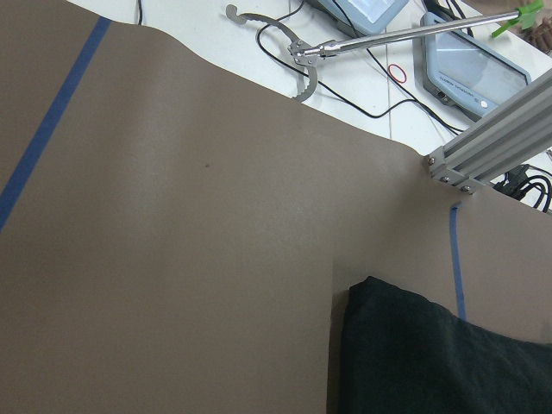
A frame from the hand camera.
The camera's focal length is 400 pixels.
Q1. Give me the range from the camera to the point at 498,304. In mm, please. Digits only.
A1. 424

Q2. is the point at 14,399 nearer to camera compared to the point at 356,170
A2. yep

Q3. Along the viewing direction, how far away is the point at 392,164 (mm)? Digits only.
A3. 445

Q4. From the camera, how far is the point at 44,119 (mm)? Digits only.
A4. 295

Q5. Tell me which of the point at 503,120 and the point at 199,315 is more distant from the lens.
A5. point at 503,120

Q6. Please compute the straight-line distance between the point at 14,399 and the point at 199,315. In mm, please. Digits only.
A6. 115

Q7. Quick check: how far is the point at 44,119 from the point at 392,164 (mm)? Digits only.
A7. 336

